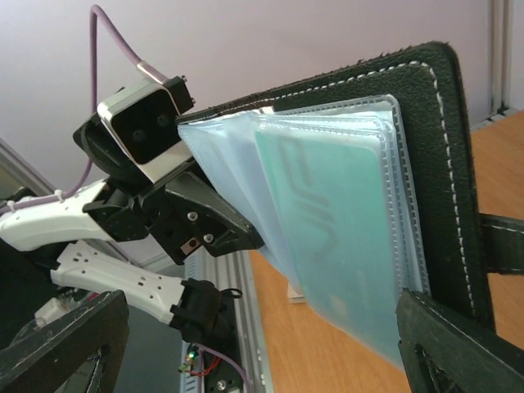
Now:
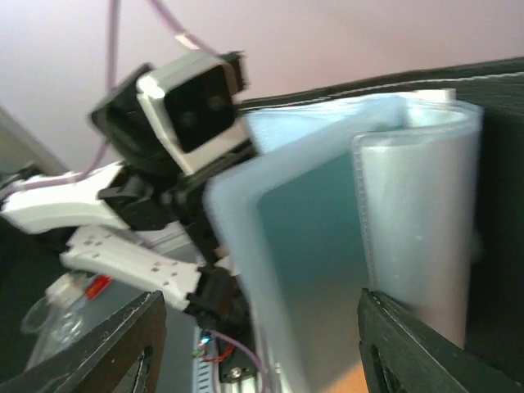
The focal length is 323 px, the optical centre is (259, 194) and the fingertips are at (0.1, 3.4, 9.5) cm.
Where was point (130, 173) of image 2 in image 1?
[113, 188]
